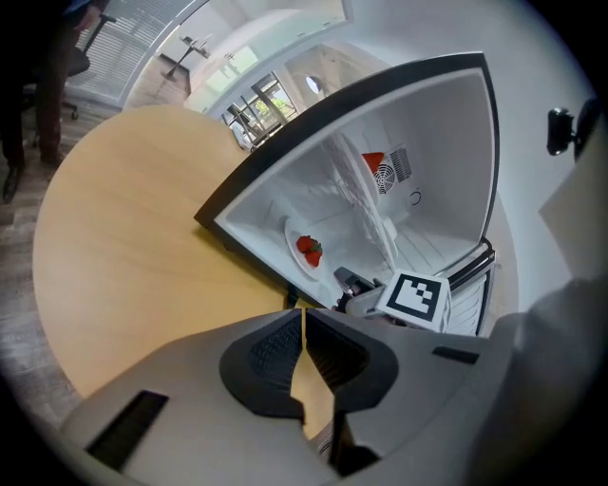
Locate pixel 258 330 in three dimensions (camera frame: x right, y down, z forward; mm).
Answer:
(-24, 51, 70)

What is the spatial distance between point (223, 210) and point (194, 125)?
0.939 feet

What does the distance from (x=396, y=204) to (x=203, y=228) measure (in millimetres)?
492

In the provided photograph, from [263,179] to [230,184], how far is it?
0.041 meters

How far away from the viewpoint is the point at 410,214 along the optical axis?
379 millimetres

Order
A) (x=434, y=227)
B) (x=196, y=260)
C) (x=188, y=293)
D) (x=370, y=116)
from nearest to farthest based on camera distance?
1. (x=188, y=293)
2. (x=196, y=260)
3. (x=370, y=116)
4. (x=434, y=227)

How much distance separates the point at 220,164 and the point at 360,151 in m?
0.330

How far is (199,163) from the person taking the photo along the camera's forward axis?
8.54 inches

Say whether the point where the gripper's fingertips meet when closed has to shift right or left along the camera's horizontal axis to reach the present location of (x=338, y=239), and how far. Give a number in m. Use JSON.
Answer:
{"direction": "right", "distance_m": 0.113}

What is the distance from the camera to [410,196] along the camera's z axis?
37.5cm

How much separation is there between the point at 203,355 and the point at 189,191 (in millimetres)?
221

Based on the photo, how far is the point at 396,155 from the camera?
1.003 ft

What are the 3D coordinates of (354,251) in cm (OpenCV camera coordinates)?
(17.5, 3.7, 45.2)

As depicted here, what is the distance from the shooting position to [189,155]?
0.658 ft

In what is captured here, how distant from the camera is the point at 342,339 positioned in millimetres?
66

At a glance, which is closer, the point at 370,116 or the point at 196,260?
the point at 196,260

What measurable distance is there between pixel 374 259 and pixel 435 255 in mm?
162

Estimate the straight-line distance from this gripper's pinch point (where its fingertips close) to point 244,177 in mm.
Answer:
148

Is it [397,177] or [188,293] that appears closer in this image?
[188,293]

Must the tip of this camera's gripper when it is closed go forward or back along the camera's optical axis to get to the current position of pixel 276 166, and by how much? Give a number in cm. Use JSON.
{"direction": "forward", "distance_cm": 3.5}

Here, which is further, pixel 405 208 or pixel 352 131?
pixel 405 208

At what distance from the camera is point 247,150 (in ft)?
1.457

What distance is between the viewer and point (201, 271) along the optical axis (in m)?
0.155

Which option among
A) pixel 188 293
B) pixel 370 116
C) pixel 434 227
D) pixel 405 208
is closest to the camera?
pixel 188 293

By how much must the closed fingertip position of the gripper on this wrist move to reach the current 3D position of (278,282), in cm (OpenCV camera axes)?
(-4.9, 2.5, 14.6)

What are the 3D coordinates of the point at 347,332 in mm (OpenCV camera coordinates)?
(24, 50, 67)

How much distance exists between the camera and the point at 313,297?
28.6 centimetres
